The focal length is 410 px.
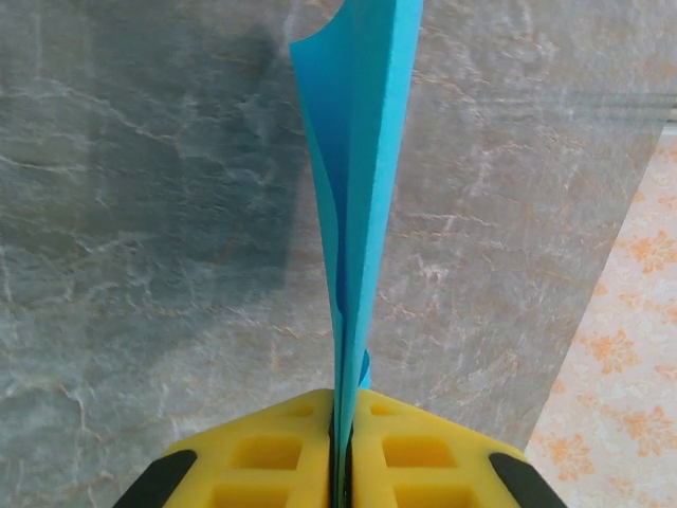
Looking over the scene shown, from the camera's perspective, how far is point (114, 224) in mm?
115

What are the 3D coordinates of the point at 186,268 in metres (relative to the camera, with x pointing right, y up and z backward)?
(-0.050, -0.006, -0.133)

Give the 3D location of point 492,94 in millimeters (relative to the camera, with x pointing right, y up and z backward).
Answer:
(82, 86, -226)

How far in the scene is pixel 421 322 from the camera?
9.48 inches

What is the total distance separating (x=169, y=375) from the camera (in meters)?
0.139

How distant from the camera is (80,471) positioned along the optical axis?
12.7cm

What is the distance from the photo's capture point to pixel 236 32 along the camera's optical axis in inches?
4.84

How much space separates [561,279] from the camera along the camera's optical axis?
1.305 ft

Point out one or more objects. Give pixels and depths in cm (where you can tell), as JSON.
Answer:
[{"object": "folded paper", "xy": [360, 159]}, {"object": "table", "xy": [128, 212], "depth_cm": 11.6}]

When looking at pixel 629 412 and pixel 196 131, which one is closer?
pixel 196 131

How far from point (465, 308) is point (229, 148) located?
19.9 centimetres

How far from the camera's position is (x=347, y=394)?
66 millimetres

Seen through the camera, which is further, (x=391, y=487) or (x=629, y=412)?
(x=629, y=412)

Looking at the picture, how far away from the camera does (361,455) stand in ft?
0.204

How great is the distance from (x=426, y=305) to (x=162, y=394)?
0.491 ft

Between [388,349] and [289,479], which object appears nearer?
[289,479]

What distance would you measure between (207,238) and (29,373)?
60 mm

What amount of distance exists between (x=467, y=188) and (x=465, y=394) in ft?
0.552
